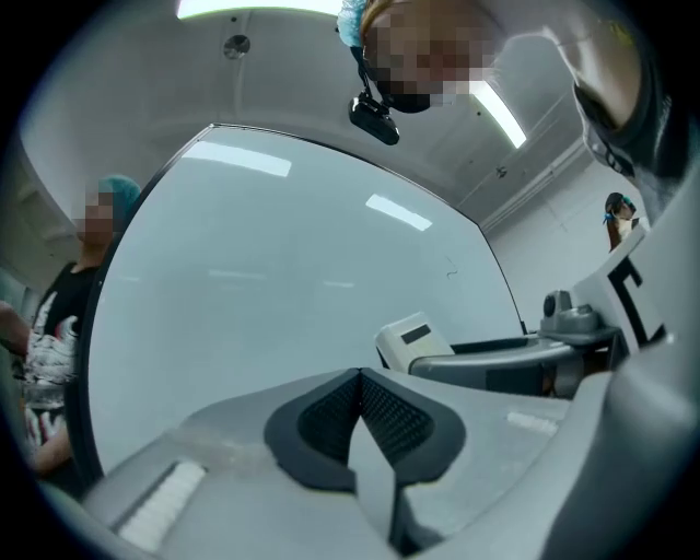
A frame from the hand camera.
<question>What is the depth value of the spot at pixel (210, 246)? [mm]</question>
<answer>Maybe 155 mm.</answer>
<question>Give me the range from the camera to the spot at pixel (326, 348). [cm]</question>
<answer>17.5 cm, roughly.</answer>
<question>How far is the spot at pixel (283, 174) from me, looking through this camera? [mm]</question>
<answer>Around 243 mm.</answer>
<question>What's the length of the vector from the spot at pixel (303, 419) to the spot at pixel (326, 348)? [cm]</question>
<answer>approx 12.5 cm</answer>
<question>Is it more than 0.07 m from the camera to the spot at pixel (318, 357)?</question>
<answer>Yes.</answer>
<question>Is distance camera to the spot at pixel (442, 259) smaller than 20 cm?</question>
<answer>No.</answer>
